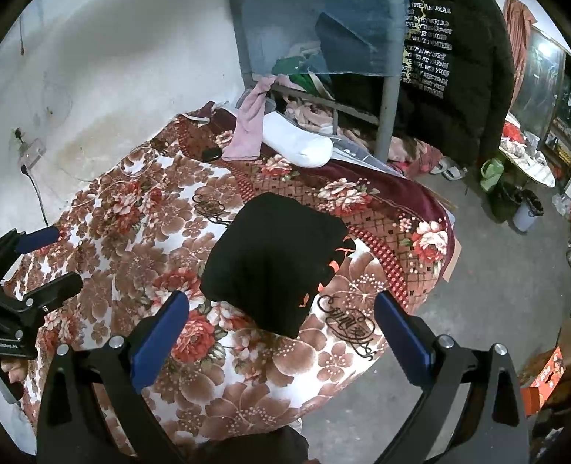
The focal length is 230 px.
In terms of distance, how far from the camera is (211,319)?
49.3 cm

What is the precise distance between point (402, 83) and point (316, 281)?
65.2cm

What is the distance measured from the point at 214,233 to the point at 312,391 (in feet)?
1.658

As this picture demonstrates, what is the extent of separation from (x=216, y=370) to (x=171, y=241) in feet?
1.383

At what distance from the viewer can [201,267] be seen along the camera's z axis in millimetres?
592

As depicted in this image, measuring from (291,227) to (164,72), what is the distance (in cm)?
97.6

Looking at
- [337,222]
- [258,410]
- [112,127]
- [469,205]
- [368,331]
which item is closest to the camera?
[258,410]

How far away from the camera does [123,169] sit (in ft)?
2.795

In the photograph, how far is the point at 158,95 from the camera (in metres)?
0.820

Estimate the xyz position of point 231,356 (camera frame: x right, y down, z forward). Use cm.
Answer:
(-12.0, 27.4, 43.9)

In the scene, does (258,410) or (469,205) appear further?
(469,205)

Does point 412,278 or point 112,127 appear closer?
point 412,278

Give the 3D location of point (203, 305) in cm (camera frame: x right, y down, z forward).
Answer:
(-20.3, 18.3, 51.8)

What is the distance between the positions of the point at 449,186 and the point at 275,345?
1.733 metres

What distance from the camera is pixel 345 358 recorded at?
423 mm

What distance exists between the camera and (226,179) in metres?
0.818

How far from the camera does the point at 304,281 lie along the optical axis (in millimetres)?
466

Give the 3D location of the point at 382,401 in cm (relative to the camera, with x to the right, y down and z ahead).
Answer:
(43.7, 76.0, 74.0)

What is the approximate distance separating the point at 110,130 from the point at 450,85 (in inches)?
51.89

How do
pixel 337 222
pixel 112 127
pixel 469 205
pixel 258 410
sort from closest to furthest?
pixel 258 410, pixel 337 222, pixel 112 127, pixel 469 205

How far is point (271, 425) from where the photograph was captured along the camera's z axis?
1.146ft

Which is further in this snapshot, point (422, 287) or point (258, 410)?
point (422, 287)

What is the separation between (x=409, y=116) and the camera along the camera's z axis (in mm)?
601
